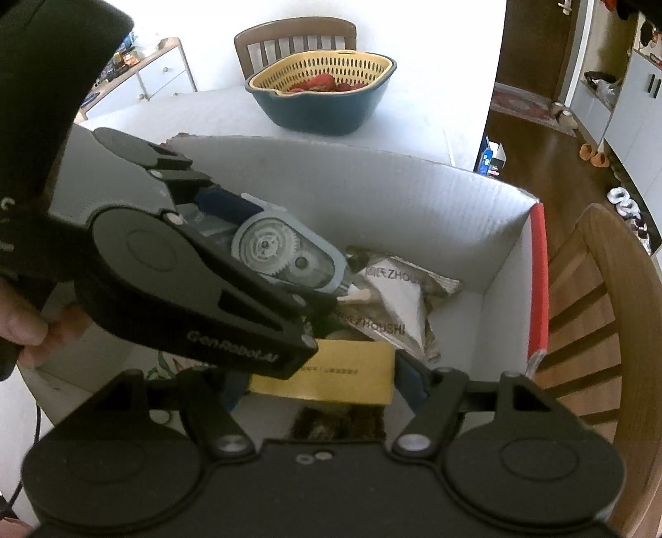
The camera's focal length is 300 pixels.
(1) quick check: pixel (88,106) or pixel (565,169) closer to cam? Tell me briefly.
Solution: Closer: pixel (88,106)
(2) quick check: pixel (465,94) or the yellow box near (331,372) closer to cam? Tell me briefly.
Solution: Closer: the yellow box near (331,372)
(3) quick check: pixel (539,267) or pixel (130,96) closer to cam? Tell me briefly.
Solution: Closer: pixel (539,267)
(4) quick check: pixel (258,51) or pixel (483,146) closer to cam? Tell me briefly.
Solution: Closer: pixel (258,51)
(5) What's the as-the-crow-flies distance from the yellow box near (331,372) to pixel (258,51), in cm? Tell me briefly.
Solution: They're about 118.4 centimetres apart.
